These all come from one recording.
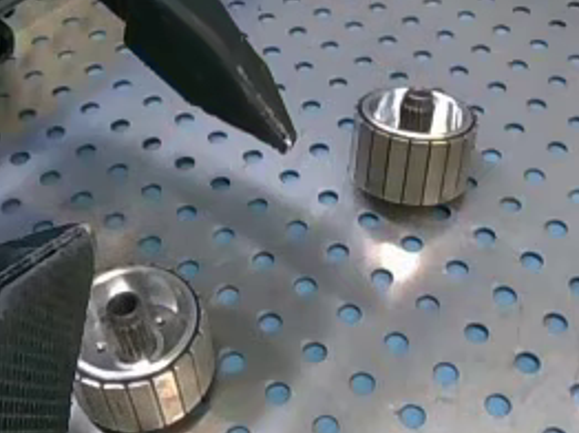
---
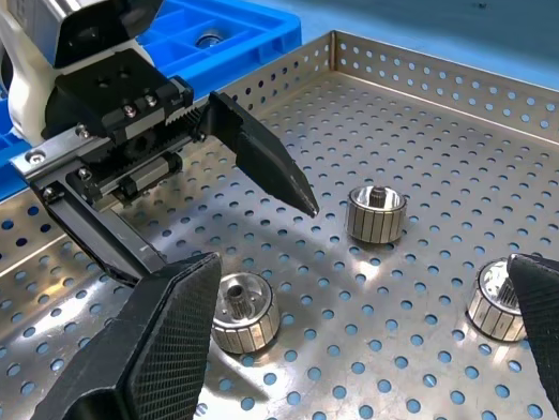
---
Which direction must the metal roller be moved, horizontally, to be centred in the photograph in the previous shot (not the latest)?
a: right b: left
b

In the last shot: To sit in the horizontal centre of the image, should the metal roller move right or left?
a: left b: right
a

